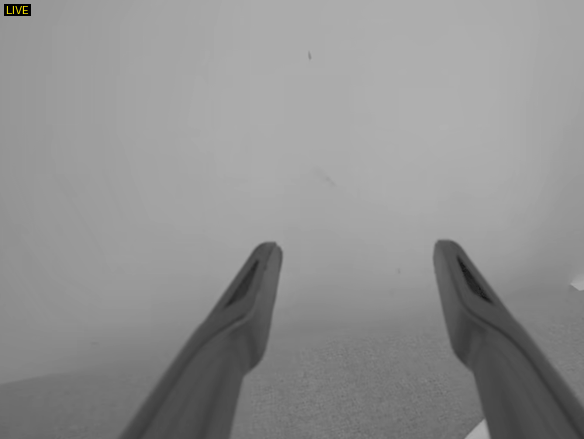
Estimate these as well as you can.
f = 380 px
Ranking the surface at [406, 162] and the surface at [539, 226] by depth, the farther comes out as the surface at [539, 226].
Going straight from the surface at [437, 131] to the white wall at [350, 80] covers 150 millimeters.
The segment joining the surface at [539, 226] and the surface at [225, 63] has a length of 580 millimeters.
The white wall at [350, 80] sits 482 millimeters from the camera.
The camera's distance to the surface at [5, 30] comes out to 424 millimeters.
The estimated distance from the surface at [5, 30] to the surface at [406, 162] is 497 millimeters.
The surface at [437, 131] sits 525 millimeters from the camera.
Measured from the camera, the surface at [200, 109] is 480 millimeters away.
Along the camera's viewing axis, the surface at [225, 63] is 459 millimeters out.
